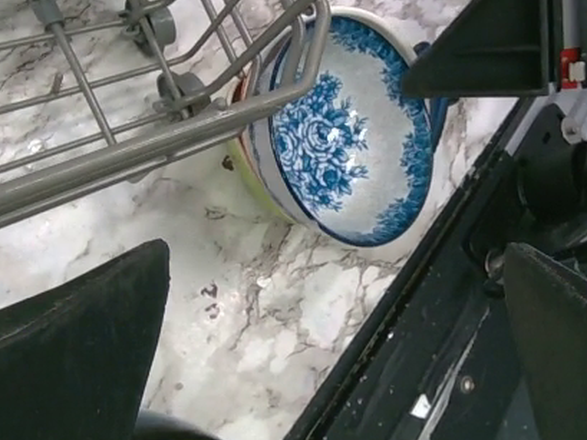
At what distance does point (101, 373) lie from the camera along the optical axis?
11.7 cm

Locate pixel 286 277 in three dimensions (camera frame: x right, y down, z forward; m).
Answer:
(-0.004, 0.036, 0.364)

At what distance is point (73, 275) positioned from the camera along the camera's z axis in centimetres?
30.9

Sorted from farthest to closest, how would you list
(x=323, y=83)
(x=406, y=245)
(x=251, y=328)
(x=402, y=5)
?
(x=402, y=5) > (x=406, y=245) > (x=251, y=328) > (x=323, y=83)

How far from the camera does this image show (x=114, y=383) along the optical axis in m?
0.122

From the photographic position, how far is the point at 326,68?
0.311 meters

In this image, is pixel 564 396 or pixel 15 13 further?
pixel 15 13

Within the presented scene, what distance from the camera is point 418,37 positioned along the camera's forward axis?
455mm

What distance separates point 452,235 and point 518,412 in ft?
0.483

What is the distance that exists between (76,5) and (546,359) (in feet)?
1.055

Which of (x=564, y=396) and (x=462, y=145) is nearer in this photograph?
(x=564, y=396)

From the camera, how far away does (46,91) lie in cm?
31.9

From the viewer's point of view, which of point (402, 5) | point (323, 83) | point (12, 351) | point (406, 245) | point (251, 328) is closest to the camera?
point (12, 351)

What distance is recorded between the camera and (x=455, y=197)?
444mm

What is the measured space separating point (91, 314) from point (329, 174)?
225 millimetres

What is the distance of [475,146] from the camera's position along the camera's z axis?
1.525 feet

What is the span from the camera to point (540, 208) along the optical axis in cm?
45.4

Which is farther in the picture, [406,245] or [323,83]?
[406,245]

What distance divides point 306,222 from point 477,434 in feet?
0.788

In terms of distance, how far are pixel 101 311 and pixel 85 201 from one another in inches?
8.50

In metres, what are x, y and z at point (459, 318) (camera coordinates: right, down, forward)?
(0.128, 0.076, 0.424)

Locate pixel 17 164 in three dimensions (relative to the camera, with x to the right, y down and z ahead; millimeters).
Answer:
(-137, -29, 298)

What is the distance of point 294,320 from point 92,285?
0.253m
